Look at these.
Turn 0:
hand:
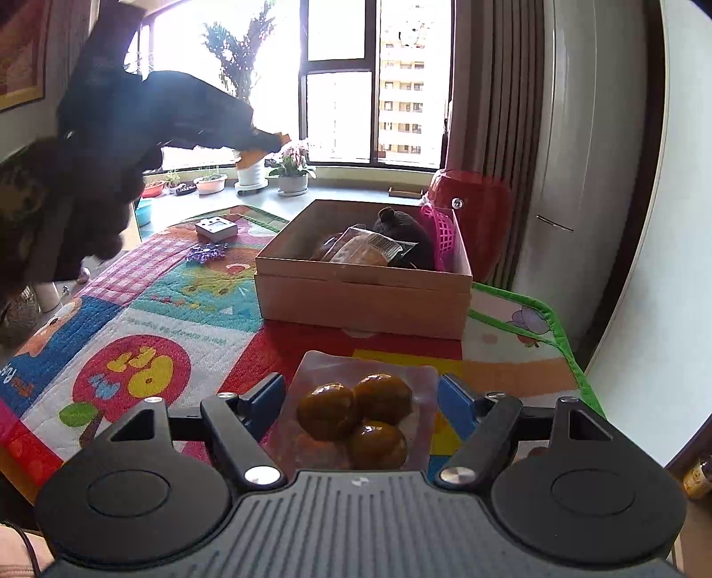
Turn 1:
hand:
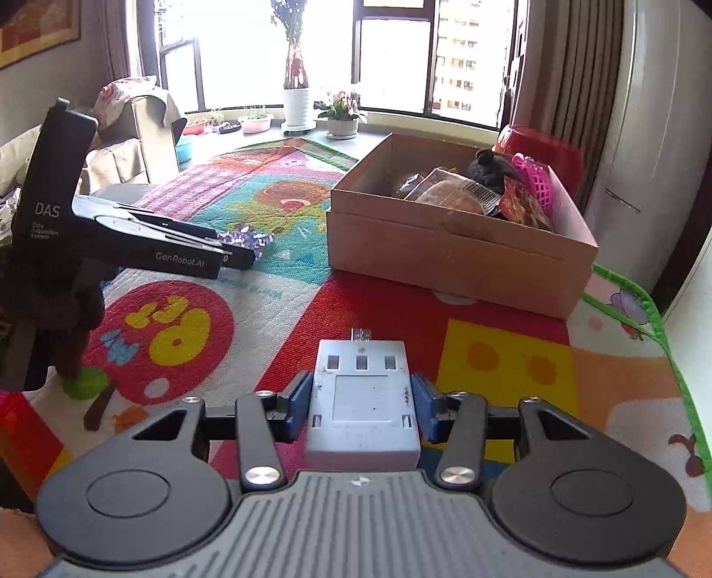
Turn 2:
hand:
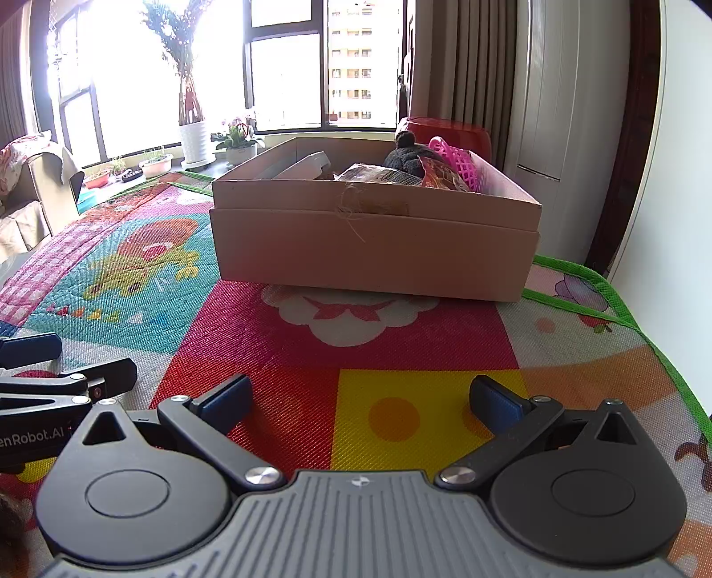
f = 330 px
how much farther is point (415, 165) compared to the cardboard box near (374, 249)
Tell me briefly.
The gap is 0.057 m.
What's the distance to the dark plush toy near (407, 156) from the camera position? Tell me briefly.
I'd say 0.262 m.
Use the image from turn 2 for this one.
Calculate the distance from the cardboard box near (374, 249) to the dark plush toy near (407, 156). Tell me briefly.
Straight line: 0.122 m.
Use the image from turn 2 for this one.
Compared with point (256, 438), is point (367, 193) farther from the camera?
Yes.
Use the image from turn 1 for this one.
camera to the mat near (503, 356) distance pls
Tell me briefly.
The depth is 0.205 m.
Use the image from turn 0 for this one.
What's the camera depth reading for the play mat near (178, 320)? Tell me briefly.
About 0.324 m.
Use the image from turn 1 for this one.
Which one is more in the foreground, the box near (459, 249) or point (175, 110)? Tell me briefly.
That would be the box near (459, 249).
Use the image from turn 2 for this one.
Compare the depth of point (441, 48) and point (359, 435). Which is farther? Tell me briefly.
Point (441, 48), by depth.
